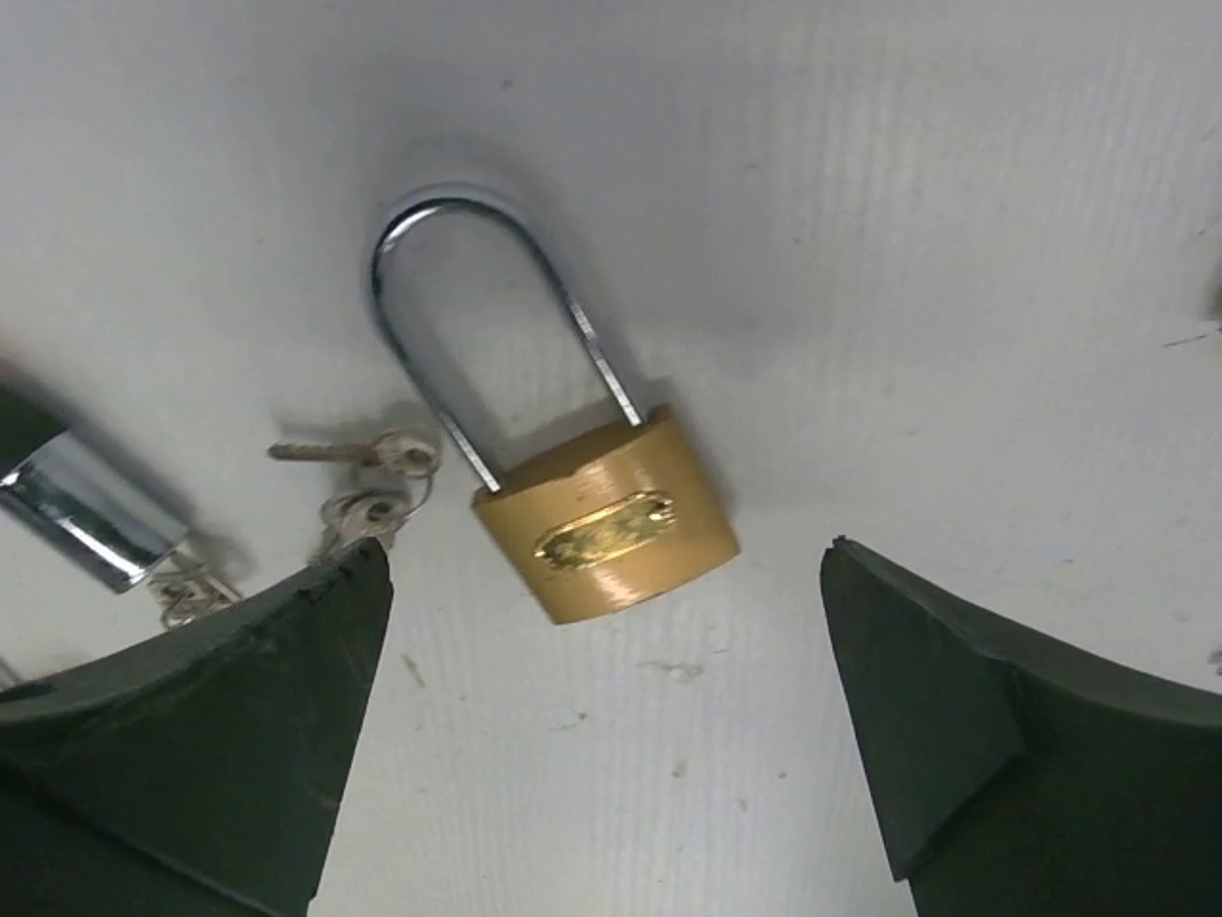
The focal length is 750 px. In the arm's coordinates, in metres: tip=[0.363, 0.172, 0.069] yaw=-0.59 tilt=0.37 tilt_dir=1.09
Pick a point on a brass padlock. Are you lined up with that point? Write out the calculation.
Brass padlock: pixel (604, 520)
Where the gripper would land: (613, 469)
Error right in the image ≈ -0.002 m
Error up in the image ≈ -0.015 m
Image right, in the arm's axes = (cos(yaw), sin(yaw)) = (cos(-0.59), sin(-0.59)) = (0.831, -0.556)
Image up, in the arm's axes = (-sin(yaw), cos(yaw)) = (0.556, 0.831)
Move = error right × image right + error up × image up = -0.002 × (0.831, -0.556) + (-0.015) × (0.556, 0.831) = (-0.010, -0.011) m
Target = tip + move = (0.363, 0.172) + (-0.010, -0.011) = (0.353, 0.161) m
Length of the move = √((-0.010)² + (-0.011)²) = 0.015 m
Lined up (within 0.02 m)? 0.015 < 0.02, so yes
